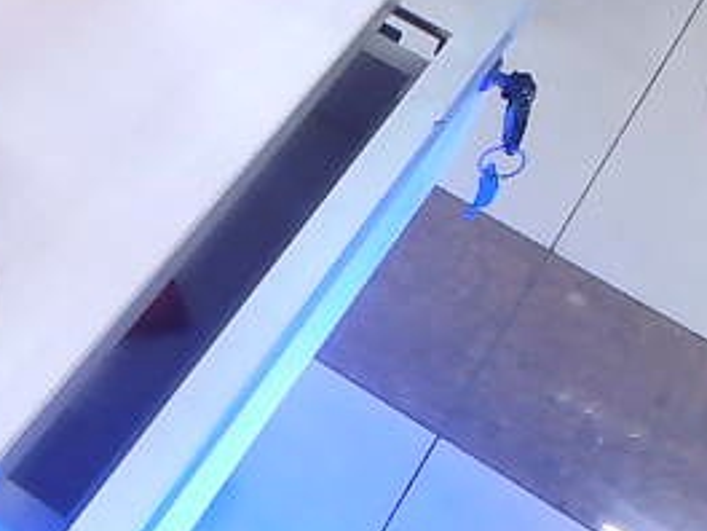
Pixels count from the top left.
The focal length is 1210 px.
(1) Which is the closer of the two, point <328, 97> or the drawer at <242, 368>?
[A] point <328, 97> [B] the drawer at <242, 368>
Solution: B
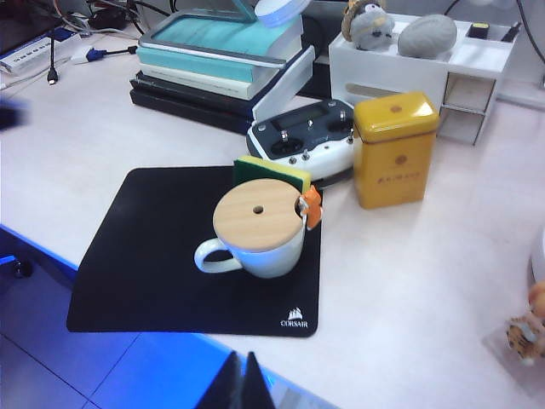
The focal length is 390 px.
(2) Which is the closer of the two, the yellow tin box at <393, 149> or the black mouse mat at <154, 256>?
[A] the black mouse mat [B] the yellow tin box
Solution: B
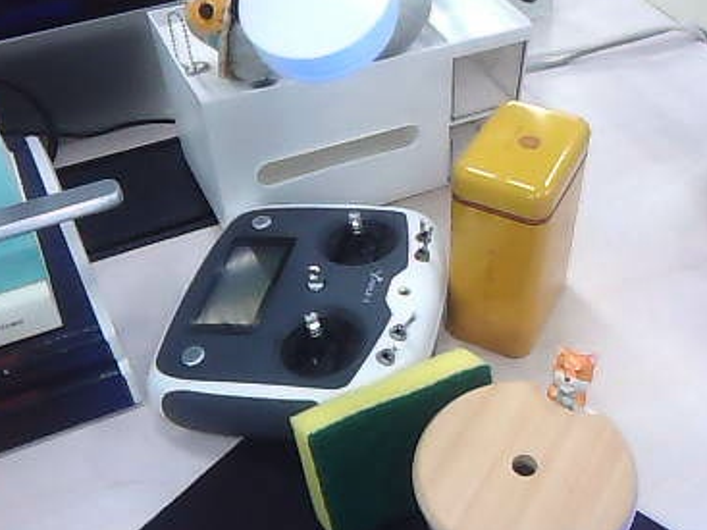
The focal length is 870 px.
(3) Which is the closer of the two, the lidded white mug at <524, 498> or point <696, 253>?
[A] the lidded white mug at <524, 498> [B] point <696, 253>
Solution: A
